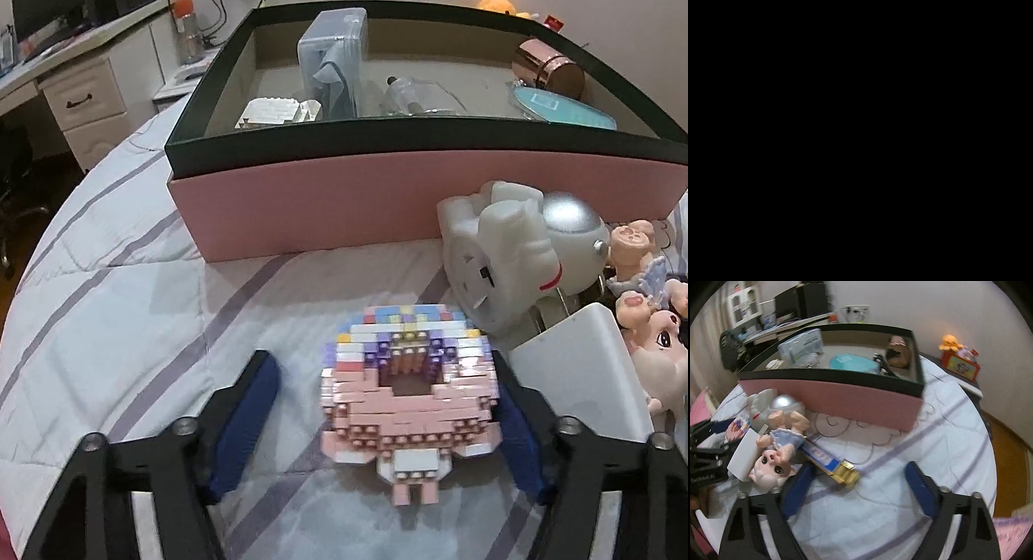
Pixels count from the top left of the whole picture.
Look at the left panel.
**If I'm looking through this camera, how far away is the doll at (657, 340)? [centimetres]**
about 8.4 cm

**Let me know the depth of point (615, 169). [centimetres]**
about 12.1 cm

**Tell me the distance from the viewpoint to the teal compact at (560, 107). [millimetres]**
about 154 mm

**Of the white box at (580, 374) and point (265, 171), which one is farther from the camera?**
point (265, 171)

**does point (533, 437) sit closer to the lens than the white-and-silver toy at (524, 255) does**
yes

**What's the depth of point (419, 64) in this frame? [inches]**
about 10.2 in

